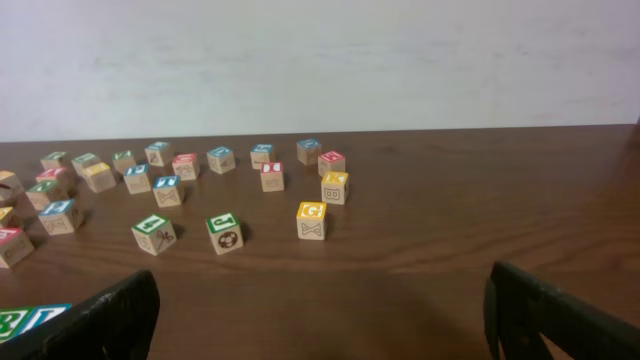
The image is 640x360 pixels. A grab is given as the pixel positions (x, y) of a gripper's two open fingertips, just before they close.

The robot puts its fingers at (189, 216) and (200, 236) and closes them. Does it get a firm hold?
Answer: No

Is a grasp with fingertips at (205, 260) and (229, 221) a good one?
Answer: Yes

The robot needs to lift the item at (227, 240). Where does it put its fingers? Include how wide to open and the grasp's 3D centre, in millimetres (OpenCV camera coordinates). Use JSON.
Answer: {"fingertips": [[202, 246], [249, 231]], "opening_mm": 52, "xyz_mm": [-100, 67, 360]}

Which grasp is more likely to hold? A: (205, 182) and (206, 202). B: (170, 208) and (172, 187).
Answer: B

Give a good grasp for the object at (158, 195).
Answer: [[151, 199], [191, 195]]

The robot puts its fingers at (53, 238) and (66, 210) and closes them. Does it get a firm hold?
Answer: Yes

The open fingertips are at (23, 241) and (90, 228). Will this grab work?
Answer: No

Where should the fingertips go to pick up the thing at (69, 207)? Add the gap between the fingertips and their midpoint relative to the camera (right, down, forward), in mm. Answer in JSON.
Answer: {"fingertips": [[40, 226], [88, 218]], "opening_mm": 53, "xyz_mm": [-313, 55, 399]}

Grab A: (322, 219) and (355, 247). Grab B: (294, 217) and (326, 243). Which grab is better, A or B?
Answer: B

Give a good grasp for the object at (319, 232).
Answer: [[291, 225], [336, 228]]

